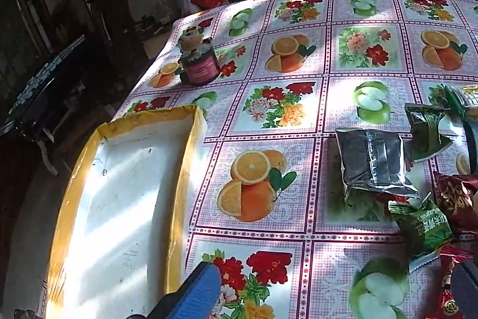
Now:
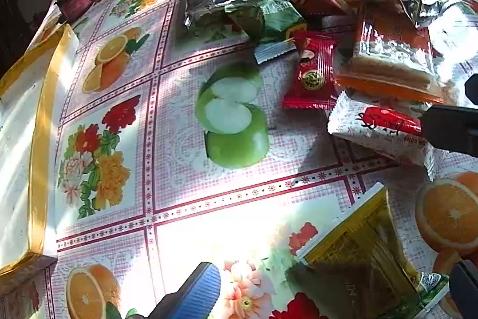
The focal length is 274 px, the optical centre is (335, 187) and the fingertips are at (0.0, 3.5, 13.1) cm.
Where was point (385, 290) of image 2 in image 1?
out of view
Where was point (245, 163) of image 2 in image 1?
out of view
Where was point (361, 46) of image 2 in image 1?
out of view
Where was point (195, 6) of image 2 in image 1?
[353, 173]
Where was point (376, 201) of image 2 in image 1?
out of view
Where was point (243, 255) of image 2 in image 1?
out of view
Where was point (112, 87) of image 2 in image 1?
[257, 225]
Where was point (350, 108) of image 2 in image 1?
out of view
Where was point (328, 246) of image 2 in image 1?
out of view
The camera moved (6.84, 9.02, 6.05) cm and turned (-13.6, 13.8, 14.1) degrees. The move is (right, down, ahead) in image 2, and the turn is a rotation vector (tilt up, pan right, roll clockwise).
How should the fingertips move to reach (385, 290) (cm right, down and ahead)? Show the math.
Same point in image 1: out of view, so can't triangulate
Estimated depth ≈ 12.1 cm
Right of the camera ≈ 2.4 cm
Down from the camera ≈ 4.9 cm
Offset = (right, down, depth) - fingertips = (2.4, 4.9, 12.1) - (0.0, 3.5, 13.1) = (2.4, 1.4, -1.0) cm
Between the fingers? maybe
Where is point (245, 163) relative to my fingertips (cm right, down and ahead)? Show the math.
Same point in image 1: out of view, so can't triangulate
Estimated depth ≈ 15.0 cm
Right of the camera ≈ -5.1 cm
Down from the camera ≈ -1.4 cm
Offset = (right, down, depth) - fingertips = (-5.1, -1.4, 15.0) - (0.0, 3.5, 13.1) = (-5.1, -4.9, 1.9) cm
Between the fingers? no
